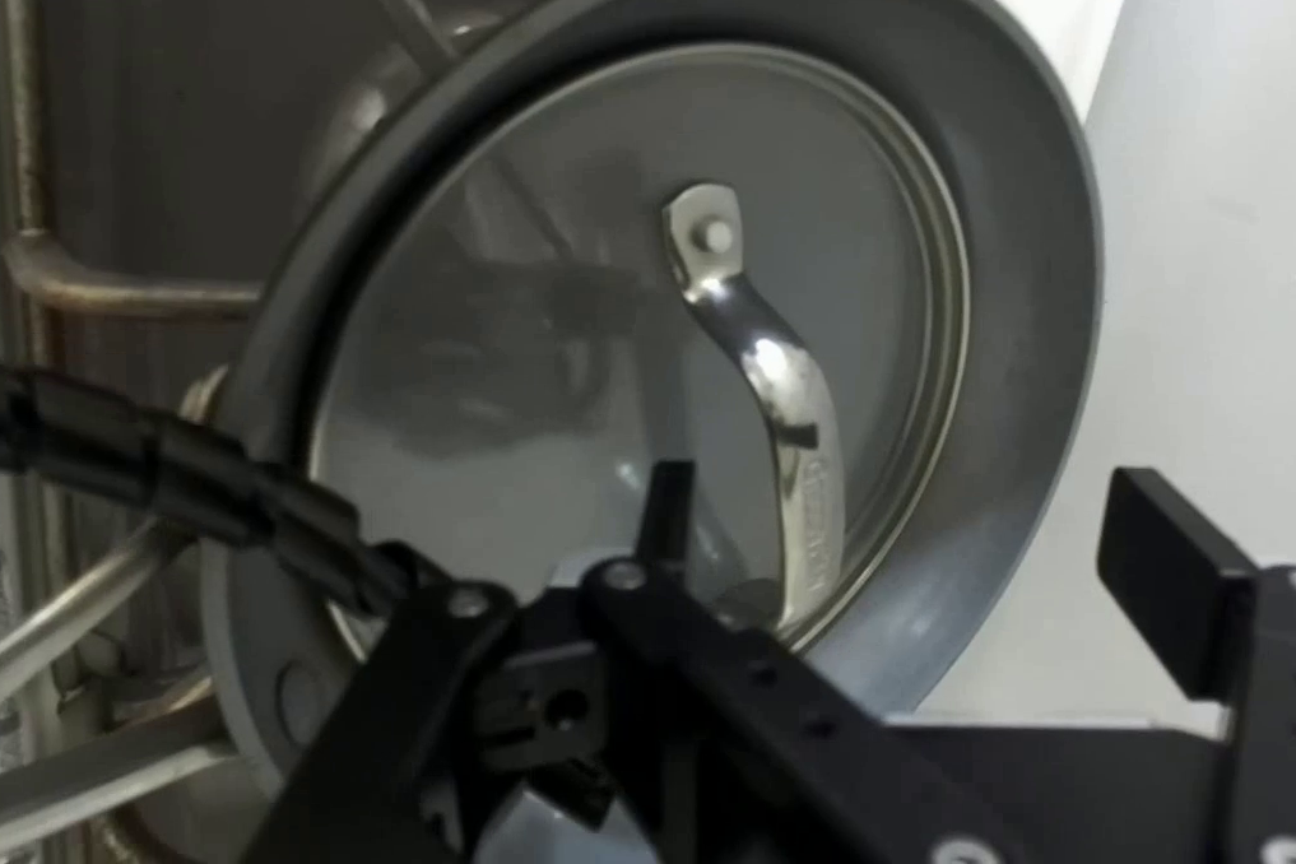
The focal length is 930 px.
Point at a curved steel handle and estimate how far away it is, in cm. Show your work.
Location: (795, 419)
Opposite edges: (712, 184), (826, 598)
Apparent span = √((826 - 712)² + (598 - 184)²) = 429 px
Physical span ≈ 9.4 cm
Distance from the camera = focal length × physical span / apparent span = 930 × 9.4 / 429 = 20.4 cm
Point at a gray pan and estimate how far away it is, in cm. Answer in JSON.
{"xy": [1035, 251], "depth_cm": 23.2}
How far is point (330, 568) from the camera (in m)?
0.131
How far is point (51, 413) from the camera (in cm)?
10.5
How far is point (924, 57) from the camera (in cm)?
18.1
